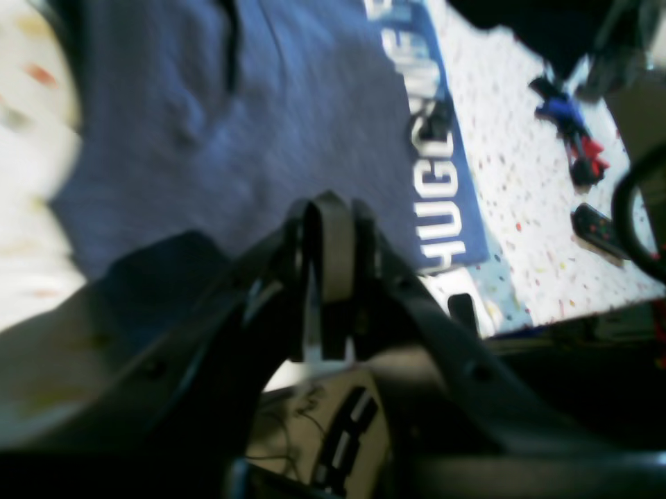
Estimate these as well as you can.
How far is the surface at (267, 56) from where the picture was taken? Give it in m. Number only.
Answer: 0.235
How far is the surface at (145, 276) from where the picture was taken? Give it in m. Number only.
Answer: 0.162
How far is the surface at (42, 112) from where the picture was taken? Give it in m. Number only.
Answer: 0.158
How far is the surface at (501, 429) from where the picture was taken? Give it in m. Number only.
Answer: 0.052
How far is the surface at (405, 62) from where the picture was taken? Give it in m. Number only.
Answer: 0.336
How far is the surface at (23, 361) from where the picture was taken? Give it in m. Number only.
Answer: 0.132
